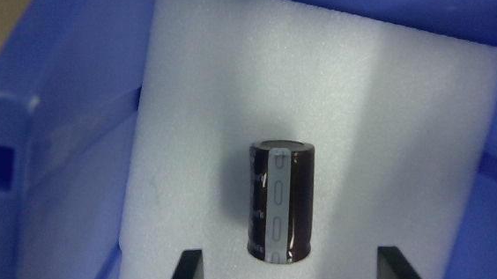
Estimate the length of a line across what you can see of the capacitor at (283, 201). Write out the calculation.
Actual size ~ 2.9 cm
Opposite edges: (250, 201), (312, 202)
Size in pixels = sqrt((312 - 250)**2 + (202 - 201)**2) = 62 px
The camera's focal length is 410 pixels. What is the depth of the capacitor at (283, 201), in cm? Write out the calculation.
Distance = focal length * actual size / size in pixels = 410 * 2.9 / 62 = 19.2 cm
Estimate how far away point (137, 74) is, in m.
0.191
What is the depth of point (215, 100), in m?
0.209
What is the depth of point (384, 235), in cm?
22.9
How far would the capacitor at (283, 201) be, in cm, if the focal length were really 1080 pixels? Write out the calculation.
Distance = focal length * actual size / size in pixels = 1080 * 2.9 / 62 = 50.5 cm
